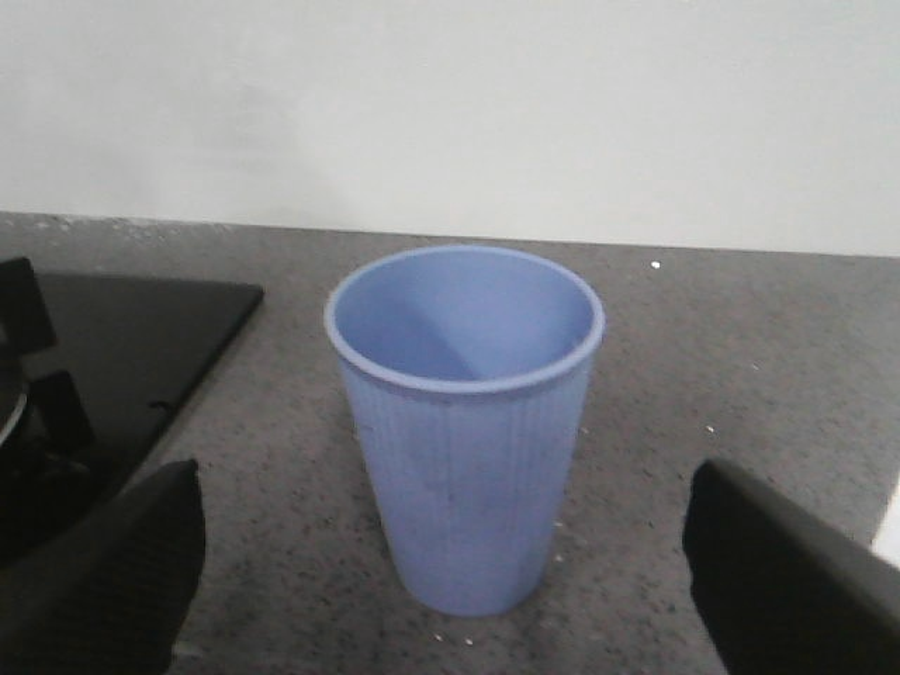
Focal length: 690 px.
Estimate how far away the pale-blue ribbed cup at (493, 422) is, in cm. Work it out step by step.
Actual span ≈ 12.0 cm
Edge pixels: (443, 246), (539, 580)
Span in pixels = √((539 − 443)² + (580 − 246)²) = 348 px
Depth = focal length × actual span ÷ span in pixels = 690 × 12.0 ÷ 348 = 23.8 cm
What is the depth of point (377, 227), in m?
0.51
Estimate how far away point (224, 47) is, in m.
0.45
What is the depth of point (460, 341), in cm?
23.9
